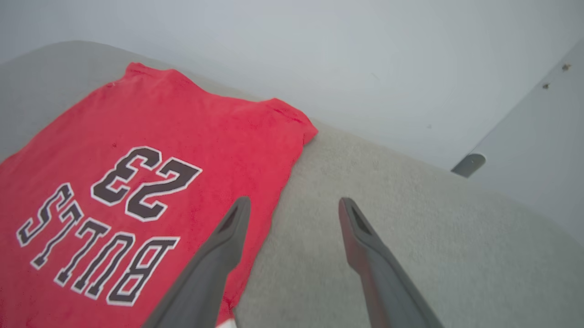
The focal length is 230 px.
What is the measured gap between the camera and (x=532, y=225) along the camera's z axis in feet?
0.92

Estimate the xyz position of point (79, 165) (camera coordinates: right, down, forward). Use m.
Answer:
(-0.256, -0.019, 0.261)

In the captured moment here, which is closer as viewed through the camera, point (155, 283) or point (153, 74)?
point (155, 283)

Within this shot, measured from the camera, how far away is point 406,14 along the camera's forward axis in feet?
1.12

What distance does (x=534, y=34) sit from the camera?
291mm

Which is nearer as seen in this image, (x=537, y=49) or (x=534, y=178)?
(x=537, y=49)

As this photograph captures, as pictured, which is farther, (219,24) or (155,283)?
(219,24)

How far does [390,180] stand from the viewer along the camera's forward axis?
295 mm

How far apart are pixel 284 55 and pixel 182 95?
0.24 metres

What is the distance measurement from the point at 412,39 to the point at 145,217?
18.06 inches

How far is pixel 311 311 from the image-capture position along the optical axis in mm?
193

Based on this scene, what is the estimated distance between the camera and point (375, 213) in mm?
257

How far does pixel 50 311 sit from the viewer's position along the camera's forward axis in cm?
18.0

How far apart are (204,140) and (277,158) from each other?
0.335 feet

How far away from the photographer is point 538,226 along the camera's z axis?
0.28 meters

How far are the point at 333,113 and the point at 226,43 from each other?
293mm

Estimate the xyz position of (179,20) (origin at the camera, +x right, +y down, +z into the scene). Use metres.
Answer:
(-0.270, -0.382, 0.522)

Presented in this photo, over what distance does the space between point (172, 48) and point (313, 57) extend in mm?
404

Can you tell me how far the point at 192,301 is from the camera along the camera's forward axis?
59 millimetres

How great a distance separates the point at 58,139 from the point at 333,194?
364 millimetres

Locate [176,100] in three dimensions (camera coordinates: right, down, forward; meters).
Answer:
(-0.177, -0.123, 0.340)

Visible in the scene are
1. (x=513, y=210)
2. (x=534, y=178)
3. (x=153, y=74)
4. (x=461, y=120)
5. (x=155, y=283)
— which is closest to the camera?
(x=155, y=283)

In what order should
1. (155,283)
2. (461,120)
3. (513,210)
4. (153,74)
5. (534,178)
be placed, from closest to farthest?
(155,283)
(513,210)
(153,74)
(461,120)
(534,178)
